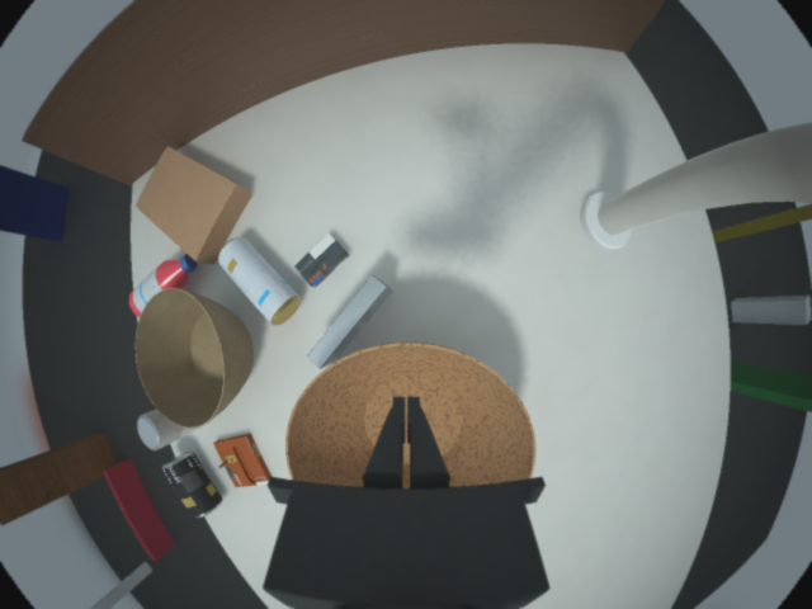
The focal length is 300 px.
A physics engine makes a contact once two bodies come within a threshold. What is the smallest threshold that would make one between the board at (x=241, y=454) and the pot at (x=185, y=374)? 6.5cm
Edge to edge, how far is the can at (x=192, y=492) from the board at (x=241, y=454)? 4.7cm
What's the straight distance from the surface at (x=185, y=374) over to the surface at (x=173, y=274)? 16.1cm
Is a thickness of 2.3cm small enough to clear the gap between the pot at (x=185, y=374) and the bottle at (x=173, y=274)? yep
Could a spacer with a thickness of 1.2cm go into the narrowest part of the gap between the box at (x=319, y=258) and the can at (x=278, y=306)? yep
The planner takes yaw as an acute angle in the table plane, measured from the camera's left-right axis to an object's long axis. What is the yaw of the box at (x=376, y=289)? 50°
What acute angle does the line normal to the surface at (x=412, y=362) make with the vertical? 58°
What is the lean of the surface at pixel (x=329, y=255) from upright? 90°
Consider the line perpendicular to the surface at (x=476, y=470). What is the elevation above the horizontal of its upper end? 29°
